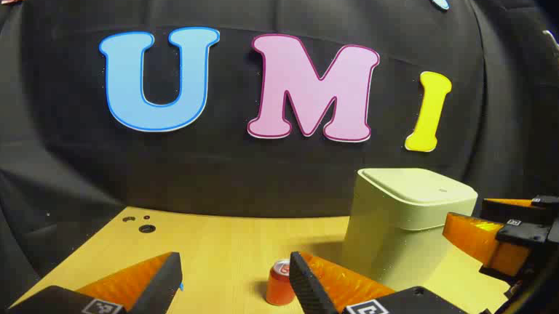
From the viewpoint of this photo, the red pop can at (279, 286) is 14.3 in away.
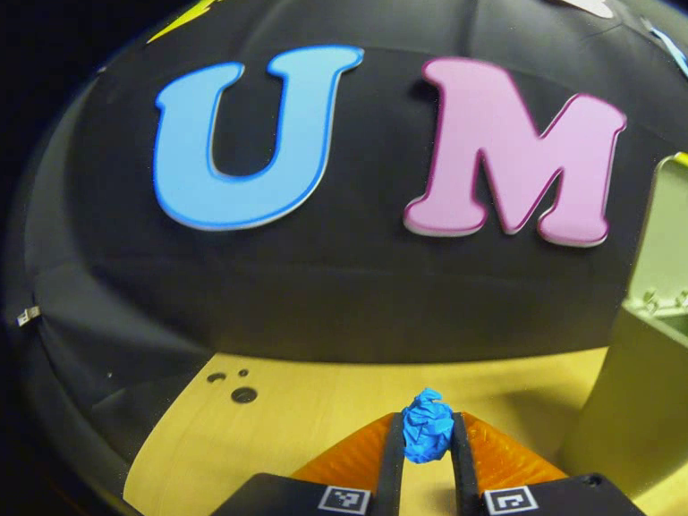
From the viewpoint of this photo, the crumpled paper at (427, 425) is 4.1 in away.
